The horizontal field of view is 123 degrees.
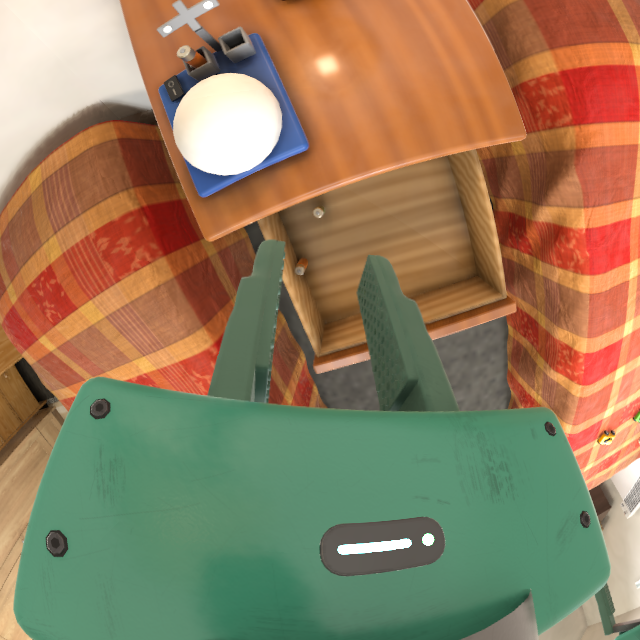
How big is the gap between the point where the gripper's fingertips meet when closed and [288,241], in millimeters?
299

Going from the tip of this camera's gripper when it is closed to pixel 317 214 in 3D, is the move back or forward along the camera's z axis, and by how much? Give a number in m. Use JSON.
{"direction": "forward", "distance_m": 0.225}

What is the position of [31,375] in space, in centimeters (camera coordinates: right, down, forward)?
(-230.4, 44.3, 154.6)

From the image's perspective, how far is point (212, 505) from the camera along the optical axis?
0.034 meters

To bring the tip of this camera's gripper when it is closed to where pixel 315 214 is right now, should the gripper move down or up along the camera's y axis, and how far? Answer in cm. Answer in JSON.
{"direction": "up", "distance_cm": 10.5}

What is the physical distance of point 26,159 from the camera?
1.285ft

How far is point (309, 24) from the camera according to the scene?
0.197 meters

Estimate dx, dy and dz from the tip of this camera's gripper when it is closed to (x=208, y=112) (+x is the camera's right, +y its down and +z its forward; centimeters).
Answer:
(-8.9, -13.2, 4.1)

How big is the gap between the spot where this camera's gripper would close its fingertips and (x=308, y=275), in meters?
0.316

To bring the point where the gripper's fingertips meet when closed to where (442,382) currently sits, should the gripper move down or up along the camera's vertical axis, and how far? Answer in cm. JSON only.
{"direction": "down", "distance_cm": 4.9}

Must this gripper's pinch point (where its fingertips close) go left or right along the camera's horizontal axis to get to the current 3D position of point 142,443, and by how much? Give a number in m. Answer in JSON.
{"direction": "left", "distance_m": 0.028}

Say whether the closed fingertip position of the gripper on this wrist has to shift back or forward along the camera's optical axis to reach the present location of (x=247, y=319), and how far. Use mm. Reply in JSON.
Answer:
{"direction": "back", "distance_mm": 62}

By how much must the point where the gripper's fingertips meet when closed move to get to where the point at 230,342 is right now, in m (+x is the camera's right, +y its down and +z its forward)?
(-0.024, 0.037, -0.069)

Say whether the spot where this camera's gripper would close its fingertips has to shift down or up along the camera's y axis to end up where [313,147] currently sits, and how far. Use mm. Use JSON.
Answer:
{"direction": "up", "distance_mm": 139}

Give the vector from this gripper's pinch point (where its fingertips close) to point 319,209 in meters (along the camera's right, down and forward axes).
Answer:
(-0.002, -0.111, 0.223)

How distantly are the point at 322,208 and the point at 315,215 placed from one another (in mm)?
20

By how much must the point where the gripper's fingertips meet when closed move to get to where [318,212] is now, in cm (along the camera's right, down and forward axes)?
(-0.3, -10.7, 22.3)

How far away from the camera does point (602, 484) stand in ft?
4.378
